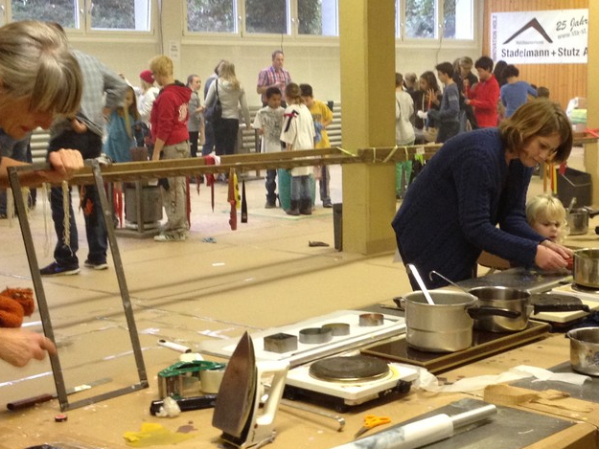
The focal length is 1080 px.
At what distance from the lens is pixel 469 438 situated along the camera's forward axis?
2131 mm

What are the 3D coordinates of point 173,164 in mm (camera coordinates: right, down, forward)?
(-792, -384, 6911)

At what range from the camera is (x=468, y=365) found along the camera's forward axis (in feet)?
8.77

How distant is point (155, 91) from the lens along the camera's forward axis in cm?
1332

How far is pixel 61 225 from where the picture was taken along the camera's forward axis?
8.72 meters

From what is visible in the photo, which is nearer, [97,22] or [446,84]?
[446,84]

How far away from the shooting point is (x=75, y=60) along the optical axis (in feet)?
7.45

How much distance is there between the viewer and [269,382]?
220 cm

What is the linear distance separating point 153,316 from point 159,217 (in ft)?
11.8

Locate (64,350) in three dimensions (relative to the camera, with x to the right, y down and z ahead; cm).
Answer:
(-129, 70, 607)

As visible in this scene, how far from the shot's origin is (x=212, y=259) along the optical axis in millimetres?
8934

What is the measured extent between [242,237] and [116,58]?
6916 mm

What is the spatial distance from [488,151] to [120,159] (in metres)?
6.95

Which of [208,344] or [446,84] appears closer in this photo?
[208,344]

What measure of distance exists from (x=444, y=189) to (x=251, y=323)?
307 cm

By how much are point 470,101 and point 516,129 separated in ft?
31.7

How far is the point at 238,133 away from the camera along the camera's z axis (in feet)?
43.2

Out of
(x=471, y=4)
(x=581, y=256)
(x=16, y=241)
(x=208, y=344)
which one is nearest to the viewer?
(x=208, y=344)

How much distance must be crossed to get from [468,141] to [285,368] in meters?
1.69

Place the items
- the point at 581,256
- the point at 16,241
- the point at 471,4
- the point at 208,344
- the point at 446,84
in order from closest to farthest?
the point at 208,344 → the point at 581,256 → the point at 16,241 → the point at 446,84 → the point at 471,4

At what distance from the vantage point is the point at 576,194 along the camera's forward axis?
10.4 metres

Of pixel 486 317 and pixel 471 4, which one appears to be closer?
pixel 486 317

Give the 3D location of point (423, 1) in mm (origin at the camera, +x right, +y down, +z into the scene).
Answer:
(2481, -4484, 21415)
